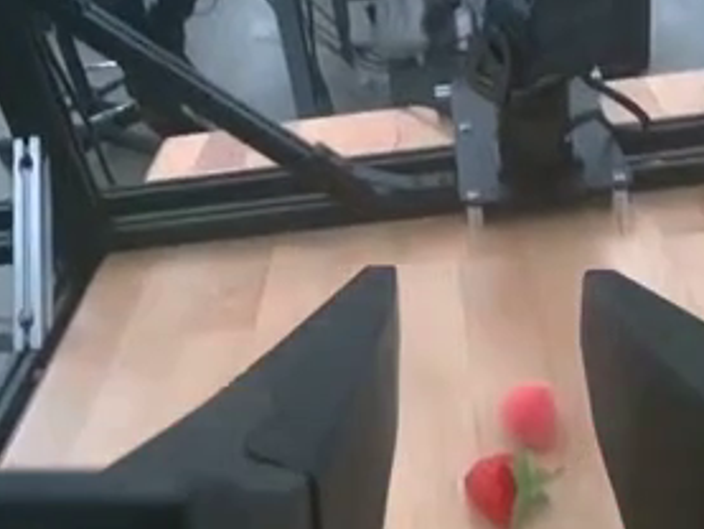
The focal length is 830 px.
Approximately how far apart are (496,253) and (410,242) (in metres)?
0.066

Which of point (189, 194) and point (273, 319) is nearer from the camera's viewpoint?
point (273, 319)

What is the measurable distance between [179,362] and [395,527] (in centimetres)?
19.9

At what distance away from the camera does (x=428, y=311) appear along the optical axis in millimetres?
545

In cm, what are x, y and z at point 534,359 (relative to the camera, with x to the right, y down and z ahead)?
(11.0, 5.6, 49.0)

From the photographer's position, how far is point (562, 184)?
1.951 feet

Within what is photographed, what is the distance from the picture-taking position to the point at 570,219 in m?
0.597

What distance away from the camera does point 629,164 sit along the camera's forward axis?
2.010 feet

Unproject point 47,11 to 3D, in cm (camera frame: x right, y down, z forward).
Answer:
(-20.4, -17.1, 55.8)

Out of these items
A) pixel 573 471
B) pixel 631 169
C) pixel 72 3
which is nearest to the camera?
pixel 573 471

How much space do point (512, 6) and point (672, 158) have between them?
18.2 centimetres

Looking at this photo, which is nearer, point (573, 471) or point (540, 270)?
point (573, 471)

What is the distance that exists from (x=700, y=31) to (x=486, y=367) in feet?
9.260

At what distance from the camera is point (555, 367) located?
1.586 ft

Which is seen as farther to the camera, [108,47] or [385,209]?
[385,209]

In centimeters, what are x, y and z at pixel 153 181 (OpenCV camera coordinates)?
(-16.7, -7.1, 71.3)

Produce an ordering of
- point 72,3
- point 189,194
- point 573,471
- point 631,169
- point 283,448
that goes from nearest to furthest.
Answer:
point 283,448 → point 573,471 → point 72,3 → point 631,169 → point 189,194

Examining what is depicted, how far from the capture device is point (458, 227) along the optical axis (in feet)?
2.016

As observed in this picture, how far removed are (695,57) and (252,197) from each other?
2499 mm

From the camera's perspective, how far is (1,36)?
1.859 feet

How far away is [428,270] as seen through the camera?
0.581 metres

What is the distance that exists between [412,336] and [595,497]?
6.30 inches

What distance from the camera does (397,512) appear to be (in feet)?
1.393
